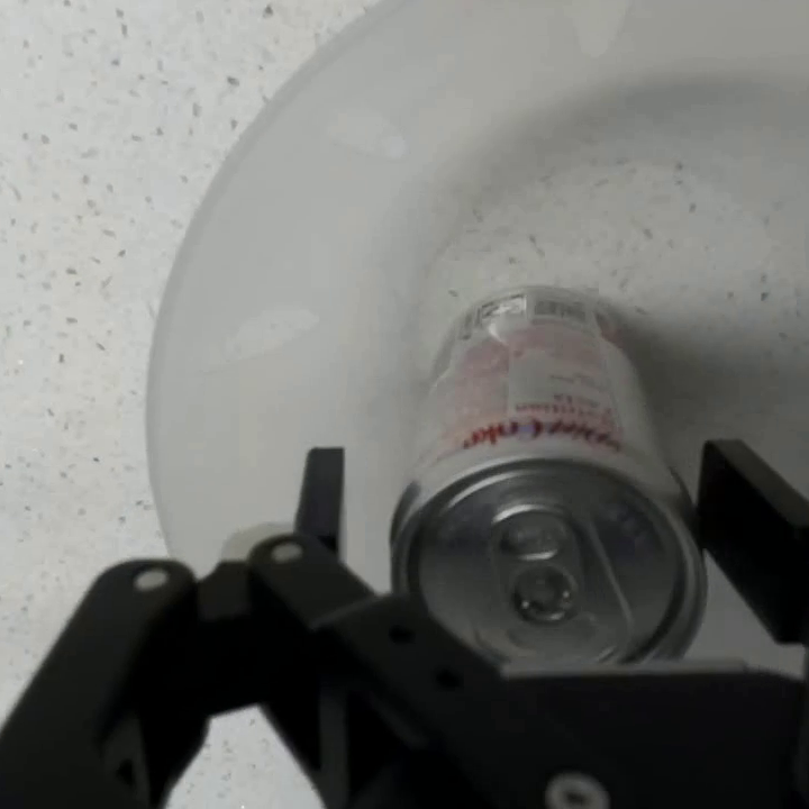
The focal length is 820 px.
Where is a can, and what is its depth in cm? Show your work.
Pixel: (547, 560)
Endpoints: (403, 493), (667, 464)
Apparent span = √((667 - 403)² + (493 - 464)²) = 266 px
Physical span ≈ 4.6 cm
Distance = focal length · physical span / apparent span = 820 · 4.6 / 266 = 14.2 cm
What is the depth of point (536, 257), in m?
0.23
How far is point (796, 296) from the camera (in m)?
0.22
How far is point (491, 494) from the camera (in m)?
0.14
